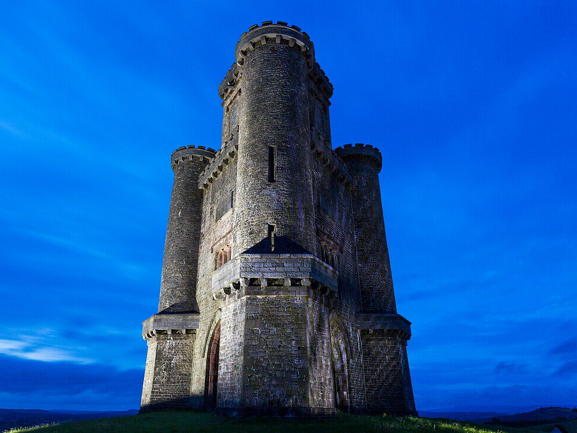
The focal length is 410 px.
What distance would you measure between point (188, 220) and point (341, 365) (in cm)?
1510

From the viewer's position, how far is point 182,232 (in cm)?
3024

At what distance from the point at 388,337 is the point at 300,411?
13.3m

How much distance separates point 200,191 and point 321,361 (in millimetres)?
18527

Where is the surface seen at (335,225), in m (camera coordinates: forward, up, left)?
(27.80, -0.64, -3.16)

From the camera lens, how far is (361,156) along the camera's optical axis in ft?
109

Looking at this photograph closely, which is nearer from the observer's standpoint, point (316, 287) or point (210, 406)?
point (316, 287)

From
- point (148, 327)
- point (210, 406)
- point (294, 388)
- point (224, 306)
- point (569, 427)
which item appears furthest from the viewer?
point (569, 427)

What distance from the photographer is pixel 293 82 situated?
24899 millimetres

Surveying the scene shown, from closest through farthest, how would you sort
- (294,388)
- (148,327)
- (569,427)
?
(294,388) < (148,327) < (569,427)

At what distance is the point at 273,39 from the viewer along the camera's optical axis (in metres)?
25.6

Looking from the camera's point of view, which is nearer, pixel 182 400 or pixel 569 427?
pixel 182 400

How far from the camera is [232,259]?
62.2 ft

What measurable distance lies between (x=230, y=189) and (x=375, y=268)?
40.1 ft

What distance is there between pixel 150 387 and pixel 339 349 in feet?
38.8

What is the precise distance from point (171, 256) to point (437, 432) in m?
21.2

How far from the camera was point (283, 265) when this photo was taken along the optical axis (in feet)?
59.5

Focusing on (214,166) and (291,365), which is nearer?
(291,365)

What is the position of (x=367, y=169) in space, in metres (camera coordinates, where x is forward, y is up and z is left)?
(33.43, 3.80, -6.38)

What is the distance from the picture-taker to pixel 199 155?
33.1 meters

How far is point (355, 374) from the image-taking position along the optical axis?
25.2 meters

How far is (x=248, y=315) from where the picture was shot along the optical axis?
56.9 feet

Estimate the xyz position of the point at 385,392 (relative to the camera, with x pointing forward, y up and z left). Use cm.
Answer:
(2583, -1106, -608)
